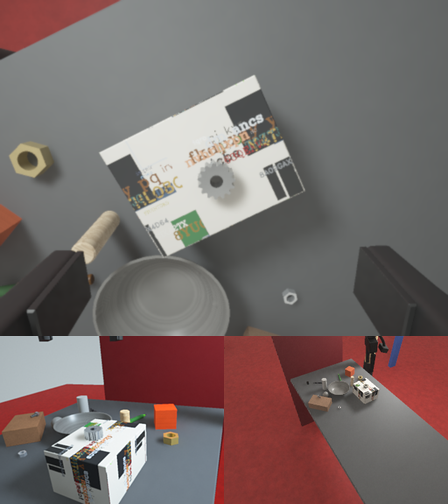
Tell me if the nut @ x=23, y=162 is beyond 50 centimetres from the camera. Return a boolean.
False

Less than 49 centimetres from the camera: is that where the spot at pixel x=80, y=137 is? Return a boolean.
True

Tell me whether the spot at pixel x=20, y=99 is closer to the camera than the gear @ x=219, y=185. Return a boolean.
False

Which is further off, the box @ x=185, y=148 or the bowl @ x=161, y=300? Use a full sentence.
Comparing the bowl @ x=161, y=300 and the box @ x=185, y=148, the more distant object is the bowl.

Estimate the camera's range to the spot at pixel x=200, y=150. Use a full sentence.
In this image, the depth of the spot at pixel x=200, y=150 is roughly 24.1 centimetres.

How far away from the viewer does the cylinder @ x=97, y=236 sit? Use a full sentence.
Looking through the camera, the cylinder @ x=97, y=236 is about 27.5 centimetres away.

